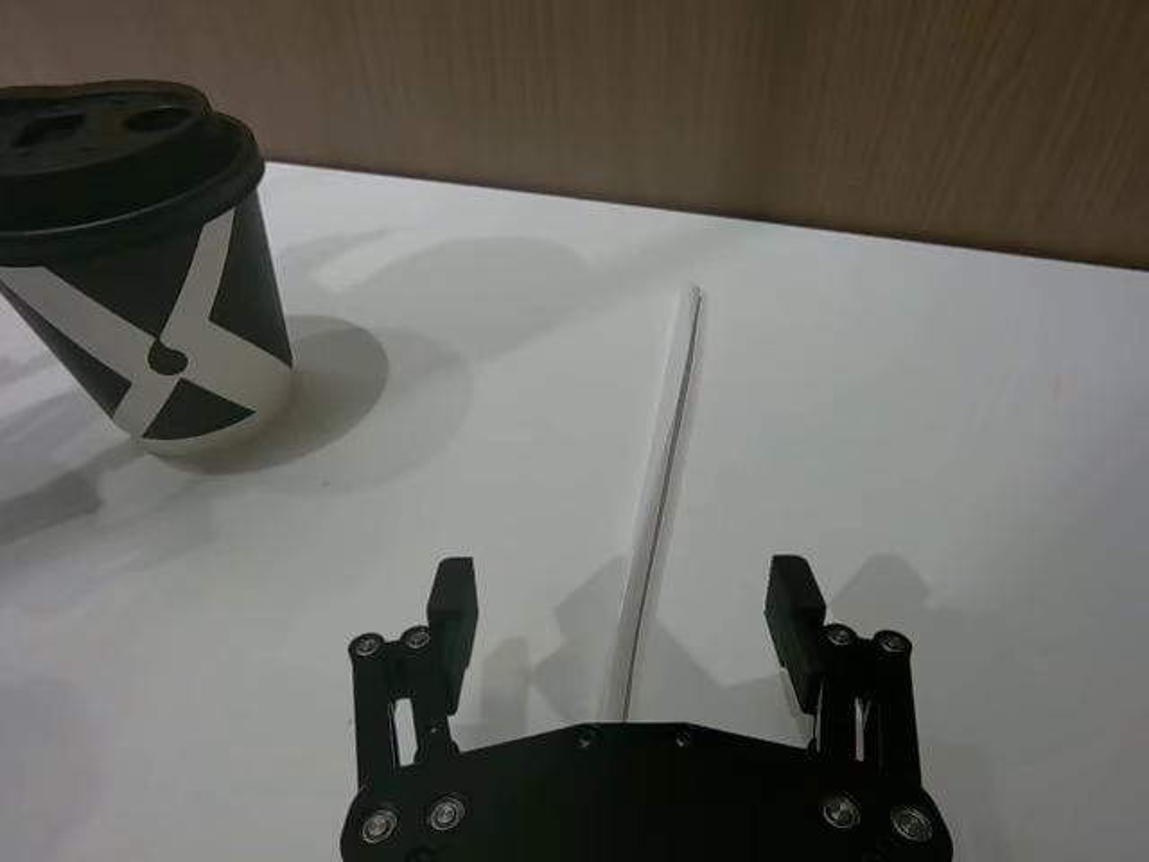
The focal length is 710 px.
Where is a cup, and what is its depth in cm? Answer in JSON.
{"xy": [133, 241], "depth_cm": 18.6}
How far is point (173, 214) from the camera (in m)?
0.190
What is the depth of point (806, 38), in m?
0.306
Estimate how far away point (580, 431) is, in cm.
26.0
